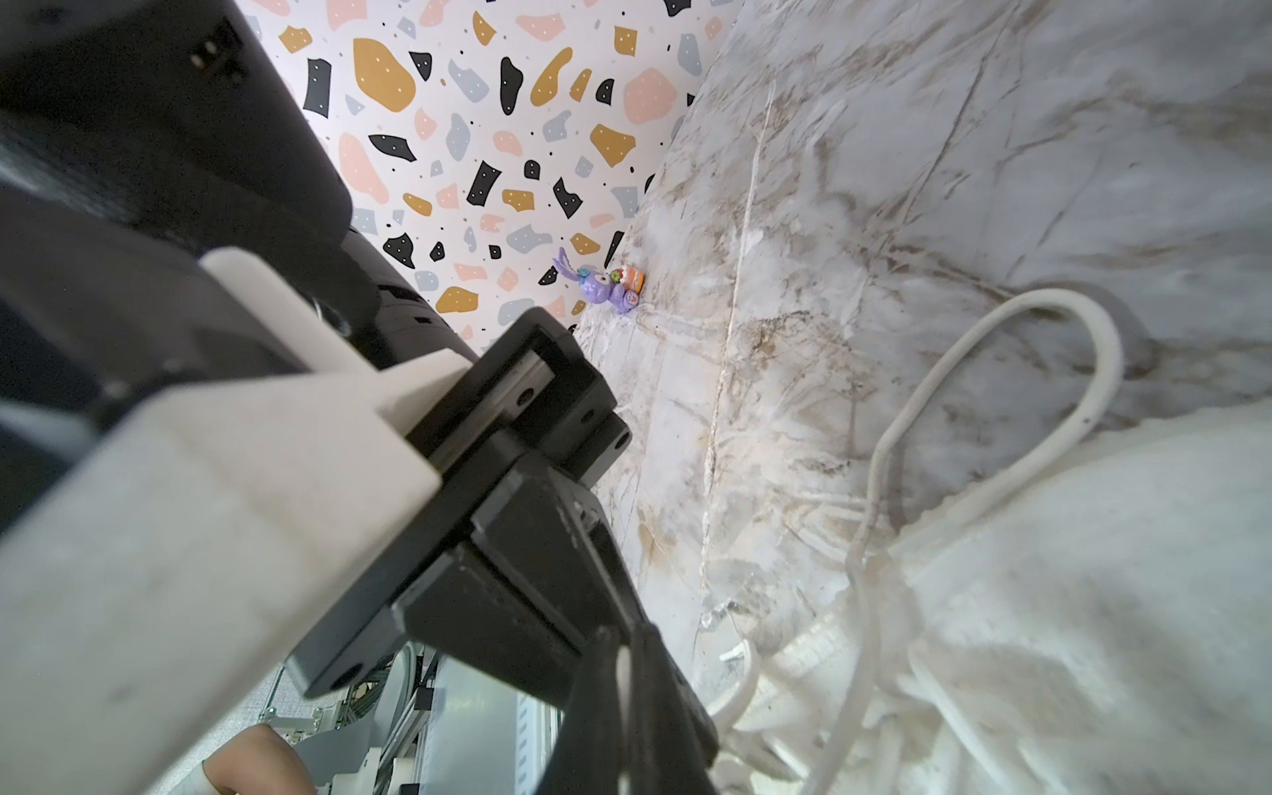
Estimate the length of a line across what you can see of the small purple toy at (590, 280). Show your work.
Actual size ≈ 8.2 cm
Opposite edges: (558, 272), (639, 294)
Apparent size = sqrt((639 - 558)^2 + (294 - 272)^2) = 84 px
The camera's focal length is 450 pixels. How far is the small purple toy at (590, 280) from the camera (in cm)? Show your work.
Distance = focal length * actual size / apparent size = 450 * 8.2 / 84 = 43.9 cm
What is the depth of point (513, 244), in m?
0.61
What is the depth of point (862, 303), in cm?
21.1
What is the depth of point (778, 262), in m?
0.28
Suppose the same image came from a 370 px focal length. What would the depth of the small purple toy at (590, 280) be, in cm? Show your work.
Distance = focal length * actual size / apparent size = 370 * 8.2 / 84 = 36.1 cm
